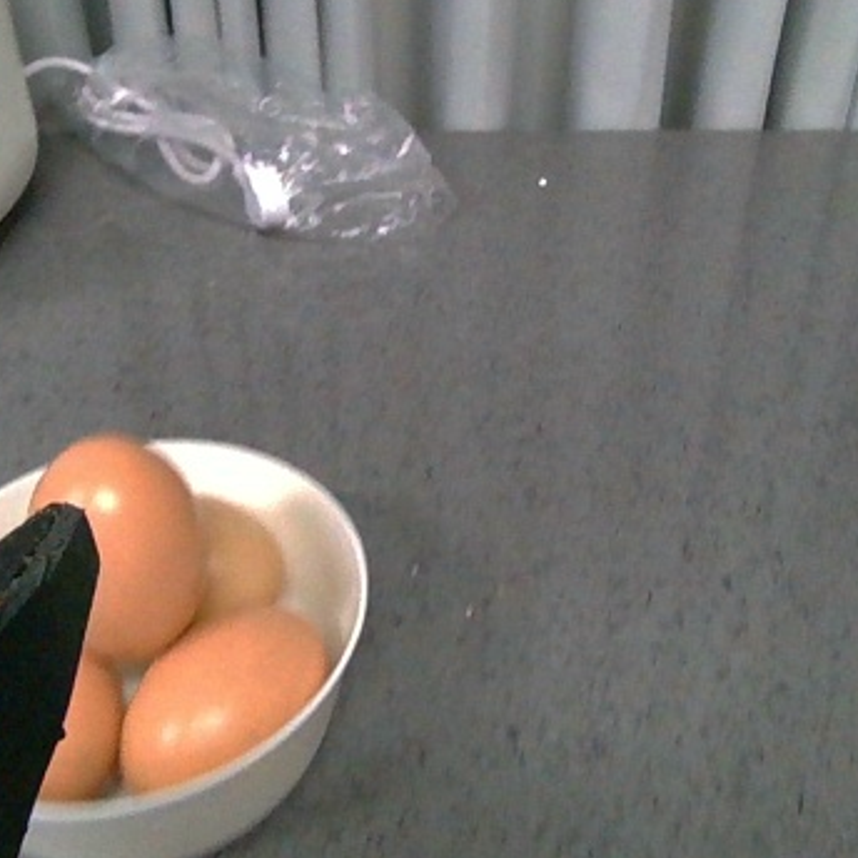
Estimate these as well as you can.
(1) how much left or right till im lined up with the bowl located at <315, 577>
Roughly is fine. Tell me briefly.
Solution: Just about 33 millimeters left.
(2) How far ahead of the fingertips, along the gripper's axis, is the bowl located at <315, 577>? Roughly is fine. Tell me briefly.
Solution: 126 millimeters forward.
